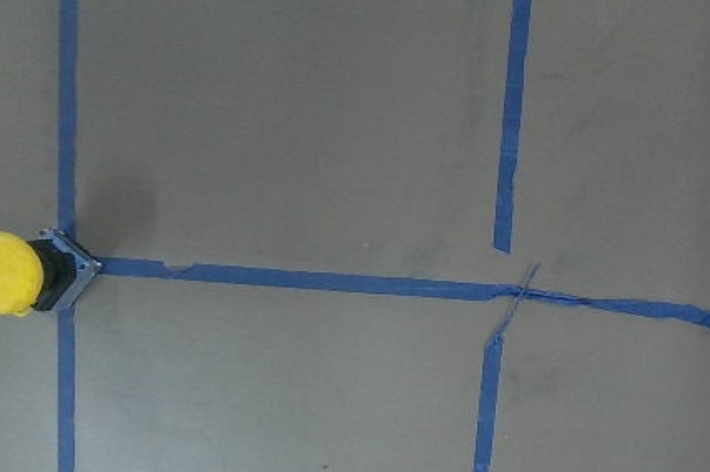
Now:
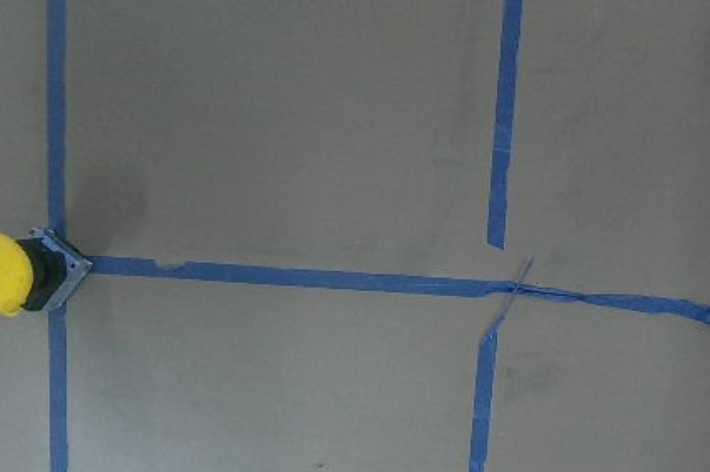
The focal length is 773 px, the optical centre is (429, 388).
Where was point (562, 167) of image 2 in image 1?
[569, 172]
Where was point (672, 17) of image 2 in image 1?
[679, 24]
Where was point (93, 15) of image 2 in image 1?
[105, 19]
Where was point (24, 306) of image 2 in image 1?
[34, 306]
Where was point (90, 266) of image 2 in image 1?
[99, 267]
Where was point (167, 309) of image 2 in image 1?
[175, 311]
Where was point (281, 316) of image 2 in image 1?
[288, 318]
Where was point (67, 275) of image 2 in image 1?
[76, 276]
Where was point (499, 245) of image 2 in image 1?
[505, 248]
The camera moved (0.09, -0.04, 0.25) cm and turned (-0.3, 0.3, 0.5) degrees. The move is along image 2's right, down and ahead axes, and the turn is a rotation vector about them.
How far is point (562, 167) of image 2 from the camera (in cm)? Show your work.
In image 1: (569, 172)
Lens distortion: small
Without the rotation = (569, 172) rotated by (0.3, -0.3, -0.5) degrees = (563, 167)
Shift in x = 563 - 562 = 1 px, too small to triangulate
Depth by eye ≈ 42.6 cm
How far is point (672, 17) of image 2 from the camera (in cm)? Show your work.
In image 1: (679, 24)
Lens distortion: small
Without the rotation = (679, 24) rotated by (0.3, -0.3, -0.5) degrees = (672, 18)
Shift in y = 18 - 17 = 1 px, too small to triangulate
Depth by eye ≈ 41.3 cm
